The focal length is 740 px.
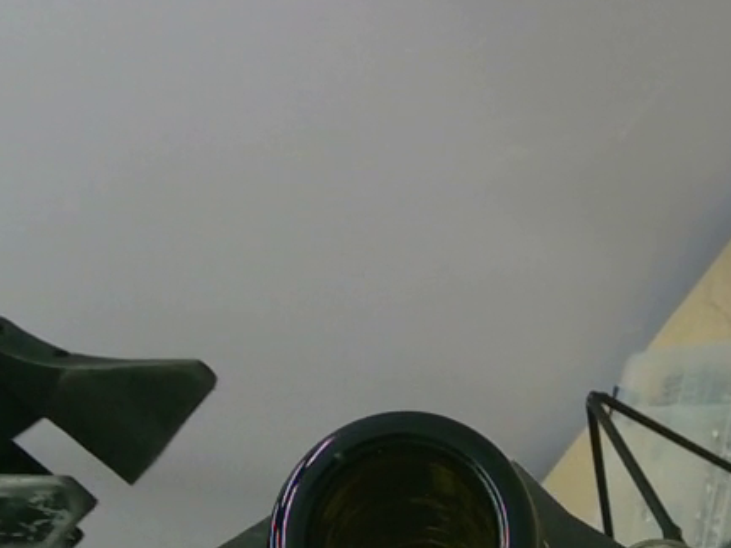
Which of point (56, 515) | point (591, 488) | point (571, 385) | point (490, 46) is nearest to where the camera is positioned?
point (56, 515)

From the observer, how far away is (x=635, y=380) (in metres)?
0.570

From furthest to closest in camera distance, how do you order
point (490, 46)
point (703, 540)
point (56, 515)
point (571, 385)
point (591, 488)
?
point (571, 385), point (591, 488), point (490, 46), point (703, 540), point (56, 515)

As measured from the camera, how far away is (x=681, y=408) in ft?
1.678

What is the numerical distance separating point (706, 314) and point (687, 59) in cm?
21.1

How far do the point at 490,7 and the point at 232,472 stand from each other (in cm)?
48.3

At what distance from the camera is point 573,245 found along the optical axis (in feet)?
2.101

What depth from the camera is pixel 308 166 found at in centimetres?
60.5

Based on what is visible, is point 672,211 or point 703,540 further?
point 672,211

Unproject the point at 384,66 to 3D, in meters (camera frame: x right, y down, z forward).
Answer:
(0.015, -0.162, 0.576)

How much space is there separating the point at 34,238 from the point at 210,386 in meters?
0.375

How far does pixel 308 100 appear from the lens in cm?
58.3

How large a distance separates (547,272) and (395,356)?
0.159m

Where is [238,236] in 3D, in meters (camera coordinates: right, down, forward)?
(-0.104, -0.031, 0.625)

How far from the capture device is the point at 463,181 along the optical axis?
2.014ft

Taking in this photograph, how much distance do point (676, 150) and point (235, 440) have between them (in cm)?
47.9

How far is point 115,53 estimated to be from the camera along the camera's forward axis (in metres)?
0.565

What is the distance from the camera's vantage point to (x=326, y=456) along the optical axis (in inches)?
3.50

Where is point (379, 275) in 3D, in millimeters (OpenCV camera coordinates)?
(13, 2, 644)

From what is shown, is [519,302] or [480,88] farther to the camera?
[519,302]

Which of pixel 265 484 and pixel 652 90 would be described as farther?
pixel 265 484

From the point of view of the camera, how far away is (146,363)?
1.034 feet

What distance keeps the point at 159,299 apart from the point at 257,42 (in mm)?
231
